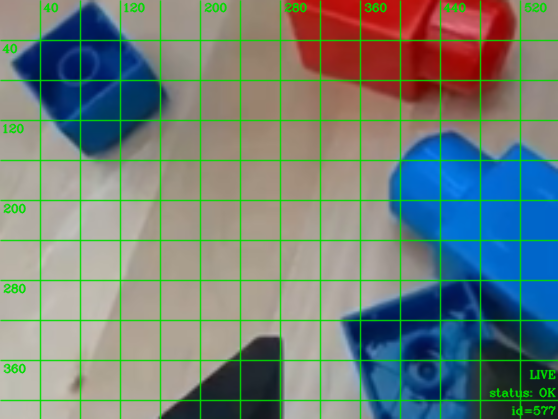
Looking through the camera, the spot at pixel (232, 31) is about 234 mm away.
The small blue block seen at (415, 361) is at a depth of 170 mm.
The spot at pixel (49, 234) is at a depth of 219 mm.
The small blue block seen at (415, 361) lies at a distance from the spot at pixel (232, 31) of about 124 mm.
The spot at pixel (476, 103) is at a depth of 206 mm.
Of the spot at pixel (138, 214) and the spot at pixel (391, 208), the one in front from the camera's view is the spot at pixel (391, 208).
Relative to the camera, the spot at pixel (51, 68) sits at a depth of 220 mm.
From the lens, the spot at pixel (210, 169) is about 216 mm away.
